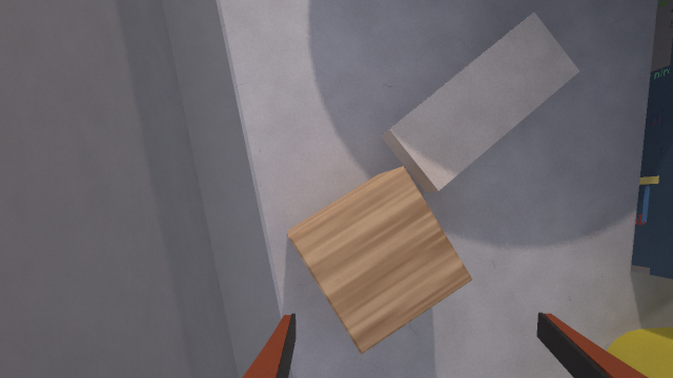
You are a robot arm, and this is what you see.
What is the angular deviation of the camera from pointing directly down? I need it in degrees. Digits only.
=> 7
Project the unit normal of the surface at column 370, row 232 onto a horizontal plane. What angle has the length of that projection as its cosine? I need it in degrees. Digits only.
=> 90
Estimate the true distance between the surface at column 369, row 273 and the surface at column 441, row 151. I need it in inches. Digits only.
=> 3
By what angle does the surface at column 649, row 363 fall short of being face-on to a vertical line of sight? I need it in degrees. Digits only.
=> 90
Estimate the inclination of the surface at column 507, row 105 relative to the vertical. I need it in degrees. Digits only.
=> 90
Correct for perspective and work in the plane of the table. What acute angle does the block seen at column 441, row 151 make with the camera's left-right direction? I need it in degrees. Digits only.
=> 39
